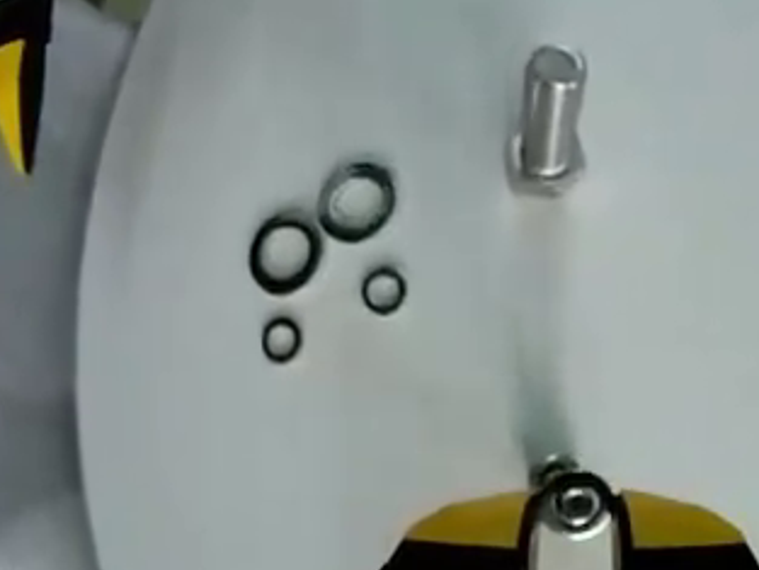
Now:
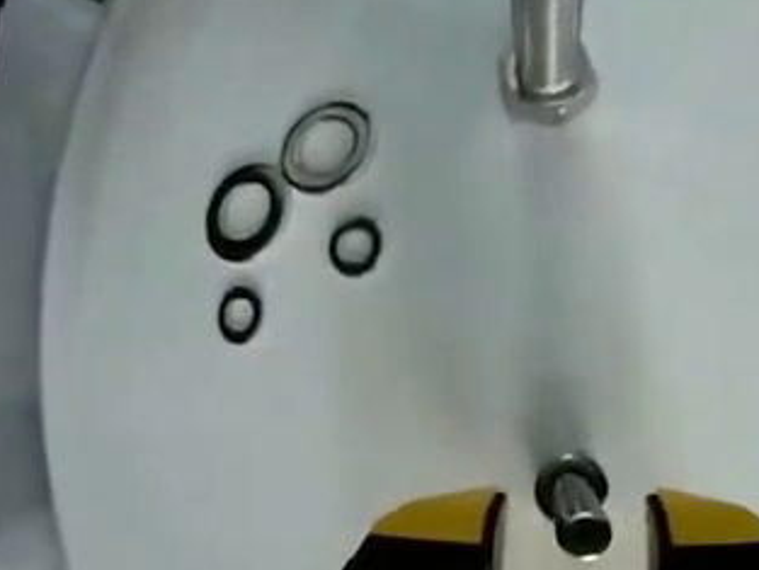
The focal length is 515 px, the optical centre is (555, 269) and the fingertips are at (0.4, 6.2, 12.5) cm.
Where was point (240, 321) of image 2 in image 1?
[282, 345]
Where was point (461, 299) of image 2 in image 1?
[471, 338]
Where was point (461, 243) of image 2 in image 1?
[472, 292]
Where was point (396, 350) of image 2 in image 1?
[416, 377]
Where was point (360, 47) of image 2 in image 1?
[386, 108]
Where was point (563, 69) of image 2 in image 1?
[560, 155]
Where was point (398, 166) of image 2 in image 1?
[421, 222]
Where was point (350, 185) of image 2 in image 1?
[379, 237]
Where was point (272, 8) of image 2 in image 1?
[304, 61]
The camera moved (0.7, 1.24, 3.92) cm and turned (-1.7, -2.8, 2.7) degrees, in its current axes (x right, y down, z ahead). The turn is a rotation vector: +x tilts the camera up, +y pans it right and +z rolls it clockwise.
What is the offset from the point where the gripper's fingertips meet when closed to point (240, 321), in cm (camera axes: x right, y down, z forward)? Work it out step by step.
In image 1: (282, 345)
Lens distortion: too large to triangulate
Depth ≈ 14.5 cm
Right of the camera ≈ -10.3 cm
Down from the camera ≈ 1.7 cm
Offset = (right, down, depth) − fingertips = (-10.3, 1.7, 14.5) − (0.4, 6.2, 12.5) = (-10.7, -4.5, 2.0) cm
Between the fingers? no
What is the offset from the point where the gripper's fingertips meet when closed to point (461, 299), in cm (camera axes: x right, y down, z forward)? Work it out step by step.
In image 1: (471, 338)
Lens distortion: small
Without the rotation = (471, 338) rotated by (1.7, 2.8, -2.7) degrees = (500, 325)
Parallax in x = 500 − 461 = 39 px
Pixels from centre = 500 − 555 = -55 px
Depth = (focal length × move right − pixels from centre × move ahead) / parallax = (515 × 0.7 − (-55) × 3.92) / 39 = (360.5 − (-215.6)) / 39 = 576.1 / 39 = 14.8 cm
Right of the camera = (x − centre x) × depth / focal length = (461 − 555) × 14.8 / 515 = -2.7 cm
Down from the camera = (y − centre y) × depth / focal length = (299 − 269) × 14.8 / 515 = 0.9 cm
Offset = (right, down, depth) − fingertips = (-2.7, 0.9, 14.8) − (0.4, 6.2, 12.5) = (-3.1, -5.3, 2.3) cm
Between the fingers? no
